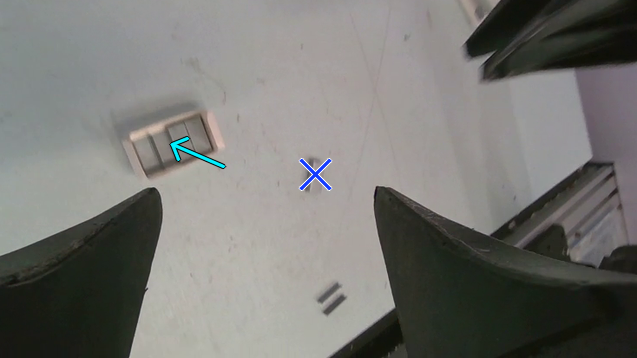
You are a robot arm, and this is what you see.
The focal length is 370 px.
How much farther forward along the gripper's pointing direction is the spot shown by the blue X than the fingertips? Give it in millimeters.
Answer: 108
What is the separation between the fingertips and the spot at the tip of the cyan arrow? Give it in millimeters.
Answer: 135
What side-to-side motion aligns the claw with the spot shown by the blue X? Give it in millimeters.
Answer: 40 to the right
